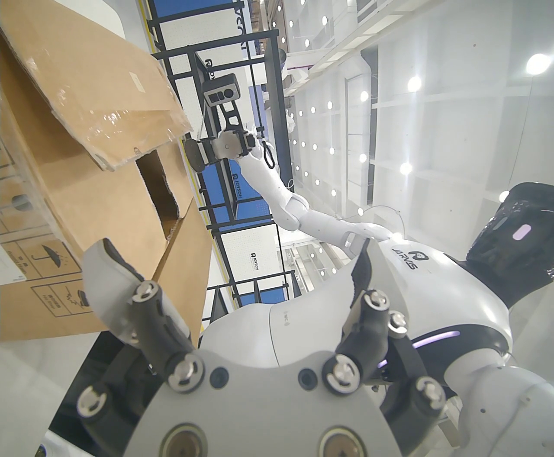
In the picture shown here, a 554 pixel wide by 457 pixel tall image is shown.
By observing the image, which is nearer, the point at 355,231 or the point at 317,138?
the point at 355,231

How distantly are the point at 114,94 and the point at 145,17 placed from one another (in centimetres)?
316.0

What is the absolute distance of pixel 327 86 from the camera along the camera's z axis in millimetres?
5465

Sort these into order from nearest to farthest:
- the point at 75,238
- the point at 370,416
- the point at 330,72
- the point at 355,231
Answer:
the point at 370,416, the point at 75,238, the point at 355,231, the point at 330,72

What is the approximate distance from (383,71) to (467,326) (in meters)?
5.67

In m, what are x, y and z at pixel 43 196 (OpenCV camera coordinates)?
(-0.126, -0.020, 0.110)

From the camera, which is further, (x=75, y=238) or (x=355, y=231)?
(x=355, y=231)

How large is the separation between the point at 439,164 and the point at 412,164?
522mm

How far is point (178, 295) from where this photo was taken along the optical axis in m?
0.25

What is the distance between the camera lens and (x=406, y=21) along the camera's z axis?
10.946 ft

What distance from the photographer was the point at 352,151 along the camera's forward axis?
5.47 m

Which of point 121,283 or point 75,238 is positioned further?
point 75,238

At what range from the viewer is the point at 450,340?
307 mm

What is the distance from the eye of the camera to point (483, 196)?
10.845ft

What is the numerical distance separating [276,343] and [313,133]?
7.09m

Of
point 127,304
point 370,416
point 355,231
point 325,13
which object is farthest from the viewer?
point 325,13

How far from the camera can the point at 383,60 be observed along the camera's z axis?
407.6 cm

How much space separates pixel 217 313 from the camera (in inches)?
63.69

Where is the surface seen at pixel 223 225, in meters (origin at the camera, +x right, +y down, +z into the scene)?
(-0.225, -0.037, 1.124)

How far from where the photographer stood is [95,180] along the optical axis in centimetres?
15.2

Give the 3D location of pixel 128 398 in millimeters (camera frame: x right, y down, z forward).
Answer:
(-47, 57, 66)

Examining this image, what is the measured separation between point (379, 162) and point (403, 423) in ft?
19.21

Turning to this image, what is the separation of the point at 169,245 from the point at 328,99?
22.059 ft
